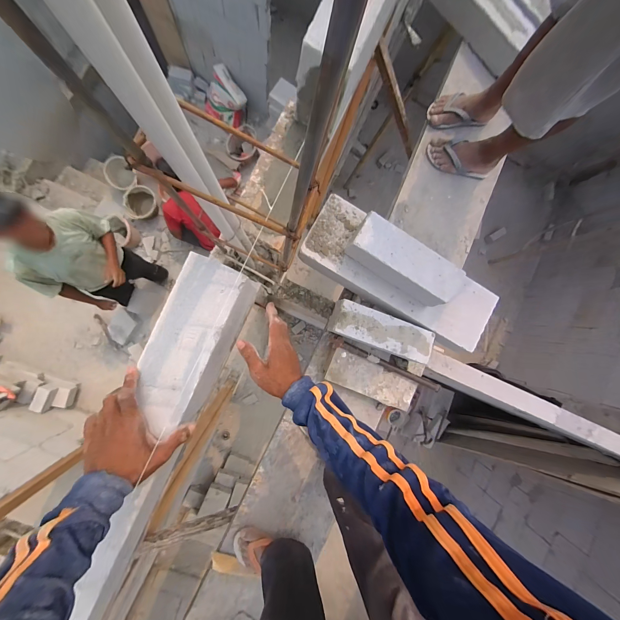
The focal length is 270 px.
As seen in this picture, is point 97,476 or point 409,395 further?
point 409,395

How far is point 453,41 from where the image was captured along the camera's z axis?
1.309 m

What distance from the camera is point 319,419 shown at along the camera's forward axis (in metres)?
0.392

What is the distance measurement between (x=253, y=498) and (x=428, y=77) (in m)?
2.195

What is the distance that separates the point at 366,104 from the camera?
176.2 centimetres

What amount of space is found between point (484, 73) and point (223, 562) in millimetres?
1851

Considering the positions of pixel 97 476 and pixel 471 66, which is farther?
pixel 471 66

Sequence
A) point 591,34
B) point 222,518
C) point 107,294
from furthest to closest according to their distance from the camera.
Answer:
point 107,294 → point 222,518 → point 591,34

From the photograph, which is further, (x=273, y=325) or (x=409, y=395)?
(x=409, y=395)

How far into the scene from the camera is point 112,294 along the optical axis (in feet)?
7.167

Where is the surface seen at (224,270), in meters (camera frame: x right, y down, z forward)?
(-0.140, -0.065, 0.445)

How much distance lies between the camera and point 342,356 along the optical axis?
882 millimetres

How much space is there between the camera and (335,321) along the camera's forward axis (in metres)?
0.789

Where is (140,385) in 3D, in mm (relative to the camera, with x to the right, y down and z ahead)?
(-266, 118, 427)

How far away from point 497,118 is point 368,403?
109.1cm

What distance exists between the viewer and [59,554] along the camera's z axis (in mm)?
273

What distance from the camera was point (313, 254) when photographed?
76.8 cm

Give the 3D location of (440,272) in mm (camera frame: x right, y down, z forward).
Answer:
(341, -97, 710)

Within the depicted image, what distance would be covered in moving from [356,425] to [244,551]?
2.581ft

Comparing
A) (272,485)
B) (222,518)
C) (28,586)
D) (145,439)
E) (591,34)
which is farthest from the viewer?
(222,518)

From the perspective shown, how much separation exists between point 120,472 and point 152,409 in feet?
0.300

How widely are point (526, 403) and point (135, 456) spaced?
1330 millimetres

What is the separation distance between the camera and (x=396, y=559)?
30.7 cm
